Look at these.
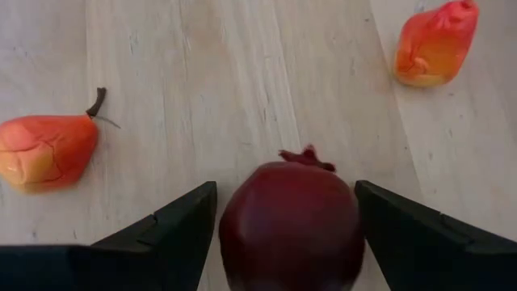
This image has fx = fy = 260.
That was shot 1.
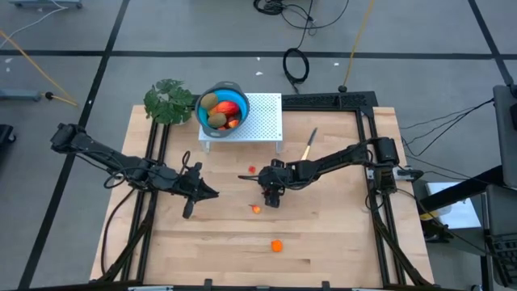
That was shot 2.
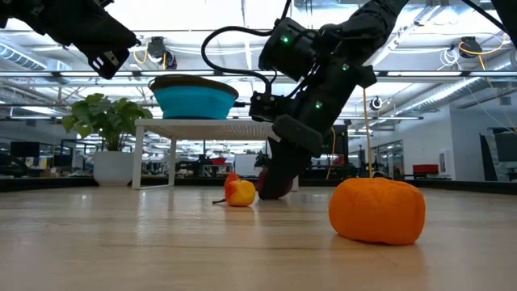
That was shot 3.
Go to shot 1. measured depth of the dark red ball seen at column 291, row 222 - 0.081 metres
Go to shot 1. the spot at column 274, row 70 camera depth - 0.120 metres
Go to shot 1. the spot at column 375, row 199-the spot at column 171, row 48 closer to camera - the spot at column 375, row 199
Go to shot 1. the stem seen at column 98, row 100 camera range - 0.117 metres
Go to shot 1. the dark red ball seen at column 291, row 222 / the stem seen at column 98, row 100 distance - 0.101 metres
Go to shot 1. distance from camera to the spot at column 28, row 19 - 0.124 metres
